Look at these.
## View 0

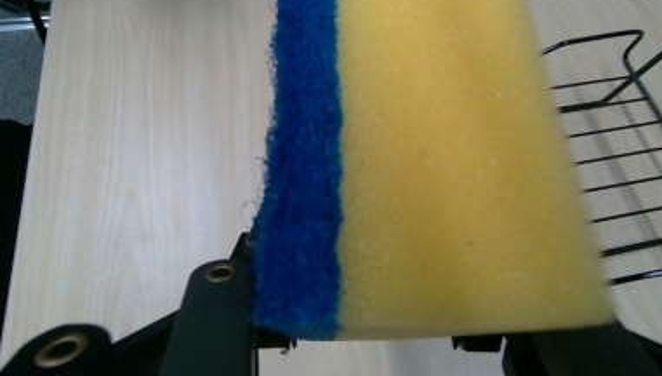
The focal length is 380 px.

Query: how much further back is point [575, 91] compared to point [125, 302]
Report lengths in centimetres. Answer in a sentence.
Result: The camera's distance to point [575, 91] is greater than its distance to point [125, 302] by 6.3 centimetres.
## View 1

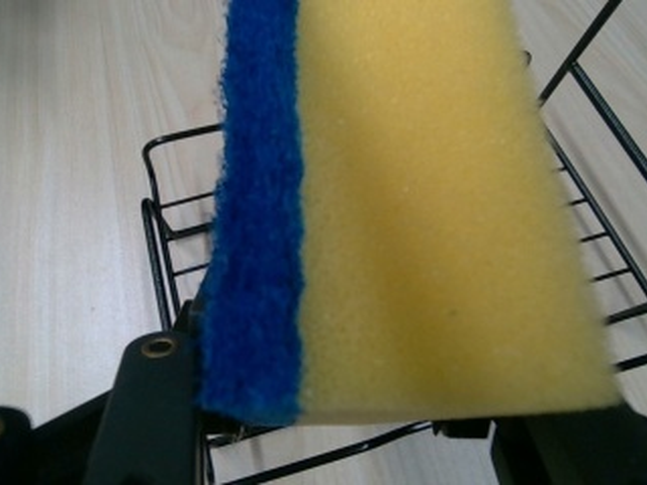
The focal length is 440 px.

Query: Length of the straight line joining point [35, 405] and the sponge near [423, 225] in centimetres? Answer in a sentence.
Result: The Euclidean distance from point [35, 405] to the sponge near [423, 225] measures 21.5 centimetres.
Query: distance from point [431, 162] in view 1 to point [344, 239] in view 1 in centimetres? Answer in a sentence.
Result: The distance separating point [431, 162] in view 1 and point [344, 239] in view 1 is roughly 1.8 centimetres.
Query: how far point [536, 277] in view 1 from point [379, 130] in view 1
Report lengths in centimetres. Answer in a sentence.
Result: A string stretched from point [536, 277] in view 1 to point [379, 130] in view 1 would measure 3.1 centimetres.
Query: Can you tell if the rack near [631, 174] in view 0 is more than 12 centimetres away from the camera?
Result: yes
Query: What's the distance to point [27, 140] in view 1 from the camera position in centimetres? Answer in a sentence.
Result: The distance between the lens and point [27, 140] in view 1 is 25.5 centimetres.
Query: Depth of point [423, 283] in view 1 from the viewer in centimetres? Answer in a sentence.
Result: Point [423, 283] in view 1 is at a depth of 6.4 centimetres.
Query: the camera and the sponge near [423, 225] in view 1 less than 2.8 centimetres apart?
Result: no
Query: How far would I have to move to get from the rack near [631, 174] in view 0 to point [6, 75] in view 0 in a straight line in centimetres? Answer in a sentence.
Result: The 3D distance between the rack near [631, 174] in view 0 and point [6, 75] in view 0 comes to 158.6 centimetres.
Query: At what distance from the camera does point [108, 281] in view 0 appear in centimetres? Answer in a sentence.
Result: The depth of point [108, 281] in view 0 is 22.6 centimetres.
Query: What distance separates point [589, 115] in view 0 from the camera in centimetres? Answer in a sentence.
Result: Seen from the camera, point [589, 115] in view 0 lies at a depth of 27.7 centimetres.
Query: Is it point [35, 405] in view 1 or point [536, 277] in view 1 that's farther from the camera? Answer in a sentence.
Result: Looking at point [35, 405] in view 1 and point [536, 277] in view 1, the one further back is point [35, 405] in view 1.
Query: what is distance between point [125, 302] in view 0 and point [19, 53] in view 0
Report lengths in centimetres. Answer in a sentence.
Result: Point [19, 53] in view 0 lies at a distance from point [125, 302] in view 0 of about 143.4 centimetres.
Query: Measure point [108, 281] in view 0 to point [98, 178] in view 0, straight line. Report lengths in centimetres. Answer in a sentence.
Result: Taking depth into account, point [108, 281] in view 0 and point [98, 178] in view 0 are 7.1 centimetres apart.
